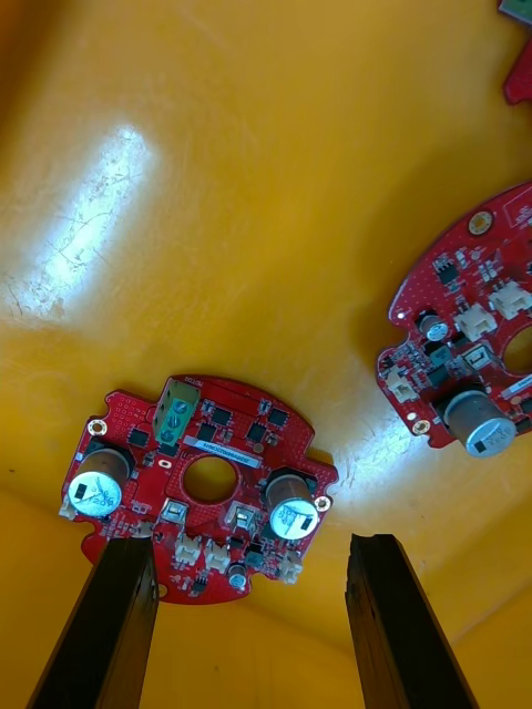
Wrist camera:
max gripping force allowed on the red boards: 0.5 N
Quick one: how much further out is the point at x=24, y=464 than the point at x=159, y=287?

by 1.0 inches

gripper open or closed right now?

The gripper is open, with its two jaws well apart.

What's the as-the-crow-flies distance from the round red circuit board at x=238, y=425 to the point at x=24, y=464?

Somewhere around 3.1 inches.

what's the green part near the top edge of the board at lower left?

a green screw terminal block

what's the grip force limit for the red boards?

0.5 N

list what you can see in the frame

Red circuit boards with electronic components, a yellow bin-like surface, and two black gripper jaws.

